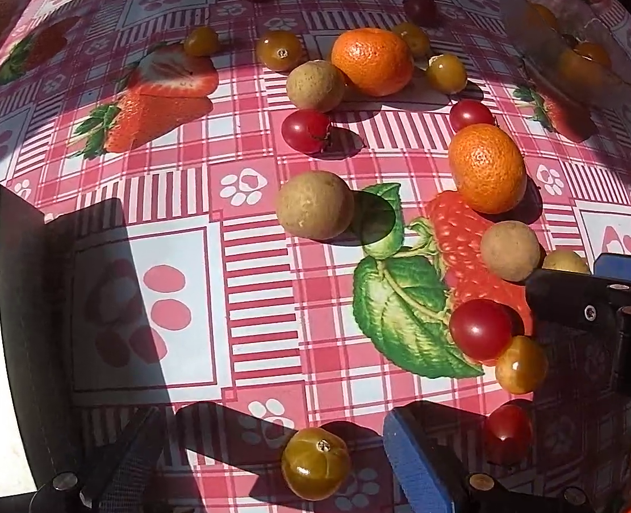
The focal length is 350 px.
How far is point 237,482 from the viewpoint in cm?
10.5

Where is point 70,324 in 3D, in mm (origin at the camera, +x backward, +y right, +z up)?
(-120, -103, -25)

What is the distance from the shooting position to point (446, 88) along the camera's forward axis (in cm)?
16.1

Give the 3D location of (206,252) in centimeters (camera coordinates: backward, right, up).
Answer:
(-13.4, -4.3, 0.2)

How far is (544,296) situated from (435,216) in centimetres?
5.6

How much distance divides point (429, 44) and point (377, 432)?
200 millimetres

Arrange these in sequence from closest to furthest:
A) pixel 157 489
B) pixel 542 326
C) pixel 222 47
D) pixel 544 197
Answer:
pixel 157 489, pixel 542 326, pixel 544 197, pixel 222 47

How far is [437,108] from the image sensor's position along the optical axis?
0.545 feet

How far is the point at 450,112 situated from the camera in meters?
0.15

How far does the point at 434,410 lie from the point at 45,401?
0.14 m

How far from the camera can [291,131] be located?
0.454ft

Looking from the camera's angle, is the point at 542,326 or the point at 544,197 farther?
the point at 544,197

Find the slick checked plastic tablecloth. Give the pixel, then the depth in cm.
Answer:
(179,202), 14.1 cm

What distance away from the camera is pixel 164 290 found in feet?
0.42

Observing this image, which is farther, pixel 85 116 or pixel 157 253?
pixel 85 116

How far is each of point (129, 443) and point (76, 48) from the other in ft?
0.89

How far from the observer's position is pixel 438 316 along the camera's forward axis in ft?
0.42

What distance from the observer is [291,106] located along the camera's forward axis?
6.32 inches

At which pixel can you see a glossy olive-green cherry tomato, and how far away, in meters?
(316, 464), 0.093 meters
